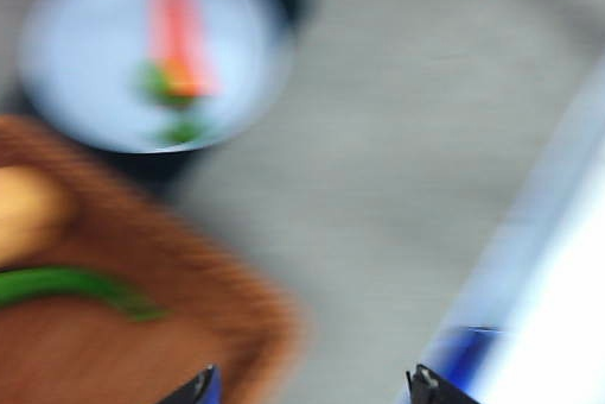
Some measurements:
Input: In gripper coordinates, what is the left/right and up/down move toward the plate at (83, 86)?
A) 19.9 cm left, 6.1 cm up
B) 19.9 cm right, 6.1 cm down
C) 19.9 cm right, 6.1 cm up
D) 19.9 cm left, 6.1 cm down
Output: A
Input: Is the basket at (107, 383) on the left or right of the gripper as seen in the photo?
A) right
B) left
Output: B
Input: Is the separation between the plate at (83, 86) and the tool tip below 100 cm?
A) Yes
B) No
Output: A
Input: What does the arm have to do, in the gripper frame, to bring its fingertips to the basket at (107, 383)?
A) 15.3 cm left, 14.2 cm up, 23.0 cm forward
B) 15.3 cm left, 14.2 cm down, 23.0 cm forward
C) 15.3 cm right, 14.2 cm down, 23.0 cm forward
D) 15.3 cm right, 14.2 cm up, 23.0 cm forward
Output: B
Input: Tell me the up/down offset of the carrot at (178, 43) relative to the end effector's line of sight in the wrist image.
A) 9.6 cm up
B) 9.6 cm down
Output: A
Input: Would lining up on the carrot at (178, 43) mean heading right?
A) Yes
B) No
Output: B
